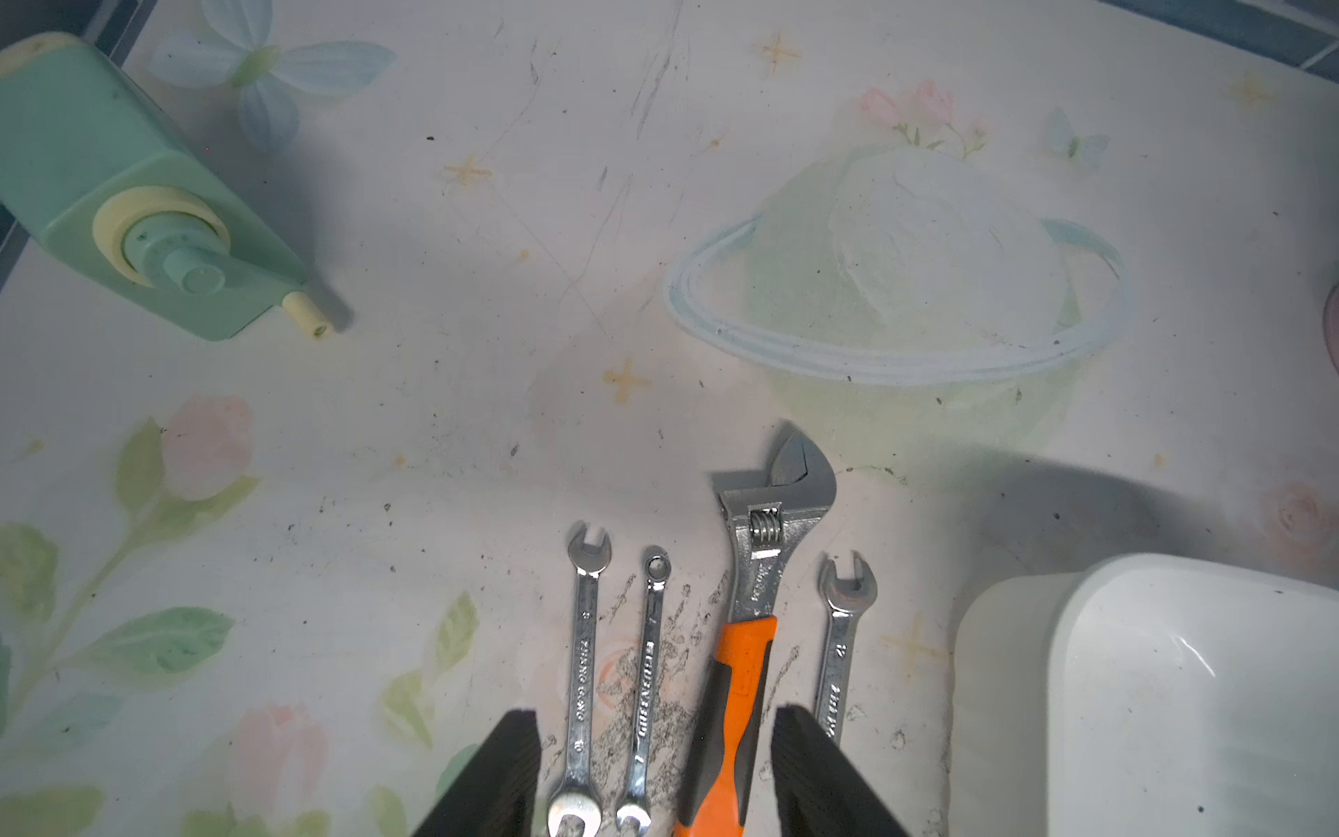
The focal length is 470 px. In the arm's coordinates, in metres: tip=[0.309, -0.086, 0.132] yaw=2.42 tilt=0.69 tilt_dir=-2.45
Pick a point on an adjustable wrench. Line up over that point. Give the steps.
Adjustable wrench: pixel (774, 515)
Going straight down, the gripper lands at: (620, 623)
Error right in the image ~ 0.072 m
Error up in the image ~ 0.044 m
Image right, in the arm's axes = (cos(yaw), sin(yaw)) = (cos(2.42), sin(2.42)) = (-0.751, 0.661)
Image up, in the arm's axes = (-sin(yaw), cos(yaw)) = (-0.661, -0.751)
Move = error right * image right + error up * image up = 0.072 * (-0.751, 0.661) + 0.044 * (-0.661, -0.751) = (-0.083, 0.015) m
New position = tip + move = (0.309, -0.086) + (-0.083, 0.015) = (0.226, -0.071) m
Distance to move = sqrt((-0.083)**2 + 0.015**2) = 0.084 m
Lined up already (within 0.02 m)? 0.084 >= 0.02, so no
